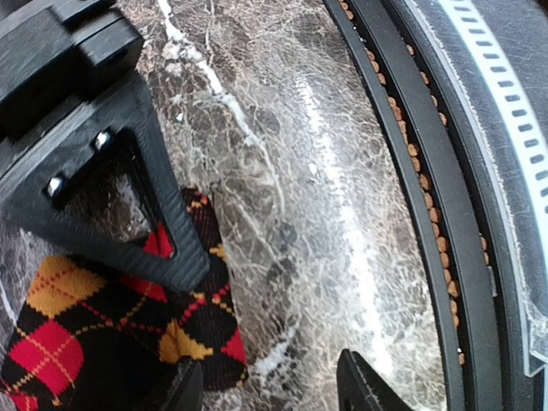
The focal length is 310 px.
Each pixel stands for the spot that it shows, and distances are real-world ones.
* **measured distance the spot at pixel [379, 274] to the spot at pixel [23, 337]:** 6.9 inches
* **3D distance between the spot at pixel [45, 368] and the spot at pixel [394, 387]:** 6.6 inches
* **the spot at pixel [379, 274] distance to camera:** 5.4 inches
